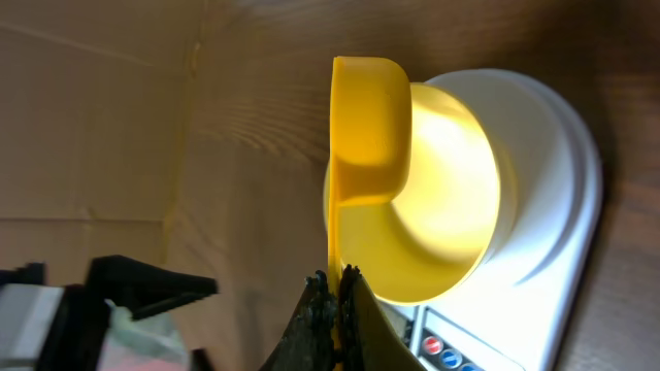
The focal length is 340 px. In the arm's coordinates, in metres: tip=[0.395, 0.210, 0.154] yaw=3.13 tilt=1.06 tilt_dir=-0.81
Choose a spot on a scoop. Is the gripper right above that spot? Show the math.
Scoop: pixel (369, 96)
Spot straight below the gripper: (528, 289)
Gap right in the image: about 0.011 m (measured in the arm's xy plane; from this camera angle, the point appears left of the landing spot)
Gap up in the image: about 0.064 m
Image right, in the arm's axes = (cos(yaw), sin(yaw)) = (cos(3.13), sin(3.13)) = (-1.000, 0.012)
Image up, in the arm's axes = (-sin(yaw), cos(yaw)) = (-0.012, -1.000)
Move = gap right * image right + gap up * image up = 0.011 * (-1.000, 0.012) + 0.064 * (-0.012, -1.000) = (-0.012, -0.064) m
Target = tip + move = (0.395, 0.210) + (-0.012, -0.064) = (0.383, 0.146) m
Length of the move = sqrt((-0.012)^2 + (-0.064)^2) = 0.065 m
Lined up (within 0.02 m)? 0.065 >= 0.02, so no
